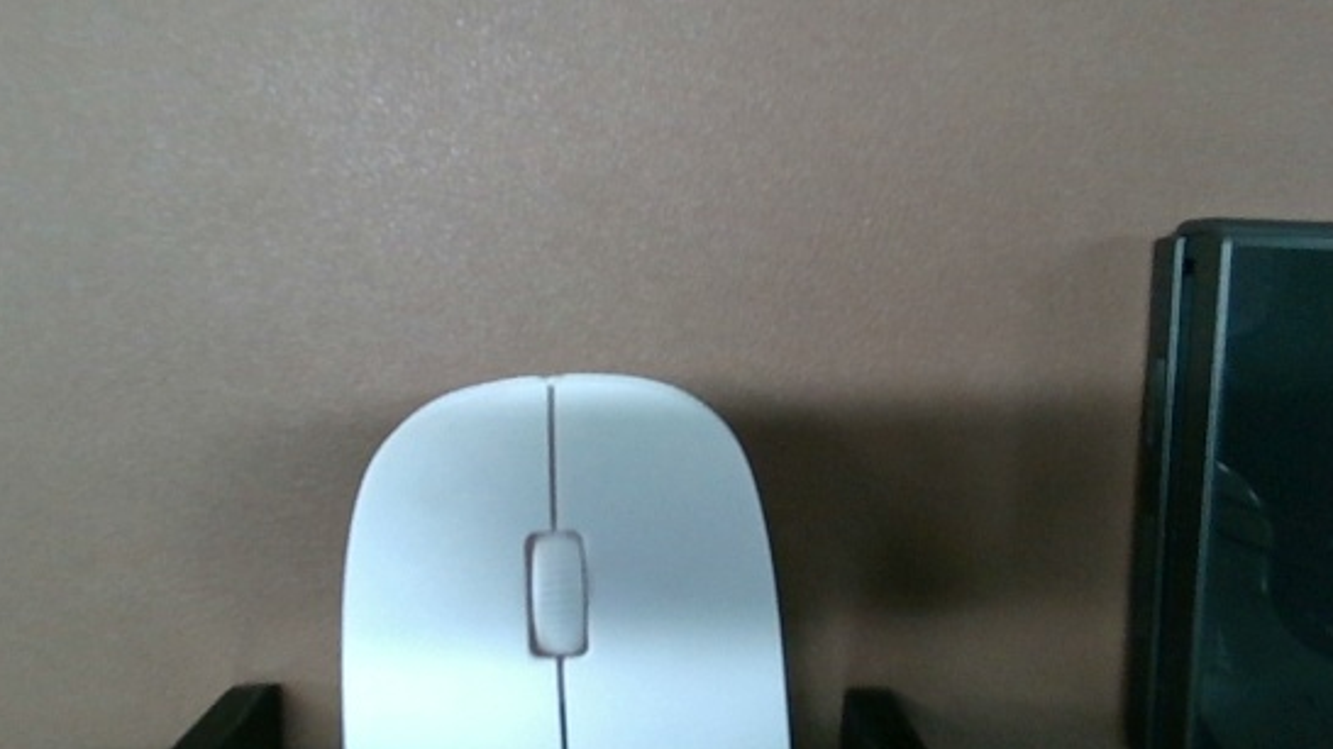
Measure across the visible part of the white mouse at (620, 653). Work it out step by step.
Real size: about 5.9 cm
Edges: (342, 662), (778, 649)
Apparent size = sqrt((778 - 342)^2 + (662 - 649)^2) = 436 px
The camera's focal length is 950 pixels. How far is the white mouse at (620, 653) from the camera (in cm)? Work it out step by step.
Distance from the camera = focal length * real size / apparent size = 950 * 5.9 / 436 = 12.9 cm
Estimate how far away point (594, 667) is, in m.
0.126
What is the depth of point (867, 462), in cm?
14.0
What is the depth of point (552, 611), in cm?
12.7
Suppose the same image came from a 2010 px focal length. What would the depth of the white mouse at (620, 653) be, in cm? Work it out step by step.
Distance from the camera = focal length * real size / apparent size = 2010 * 5.9 / 436 = 27.2 cm
